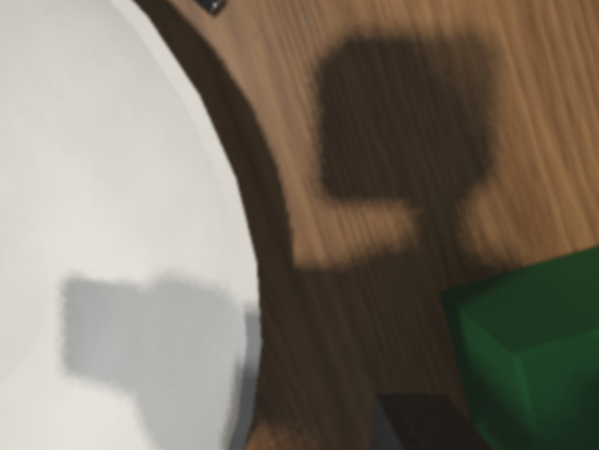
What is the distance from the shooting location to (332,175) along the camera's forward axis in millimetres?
191

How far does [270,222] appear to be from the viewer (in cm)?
19.1

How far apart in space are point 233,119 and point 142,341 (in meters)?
0.064

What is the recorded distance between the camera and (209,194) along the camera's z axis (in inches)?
5.71

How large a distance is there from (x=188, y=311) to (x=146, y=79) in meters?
0.056

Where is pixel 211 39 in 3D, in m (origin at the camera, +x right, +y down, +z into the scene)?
(-0.023, -0.049, 0.183)

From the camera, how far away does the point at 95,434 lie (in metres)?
0.180

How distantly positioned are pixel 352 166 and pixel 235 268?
0.207ft

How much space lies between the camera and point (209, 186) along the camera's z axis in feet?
0.472

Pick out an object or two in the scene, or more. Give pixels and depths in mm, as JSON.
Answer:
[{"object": "bowl", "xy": [6, 259], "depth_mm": 183}]

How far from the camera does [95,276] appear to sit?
183 millimetres

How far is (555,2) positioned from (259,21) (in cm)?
7.7

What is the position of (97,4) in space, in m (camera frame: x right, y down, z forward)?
(-0.039, -0.043, 0.134)

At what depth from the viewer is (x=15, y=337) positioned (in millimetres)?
186

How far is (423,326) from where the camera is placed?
19.9 cm
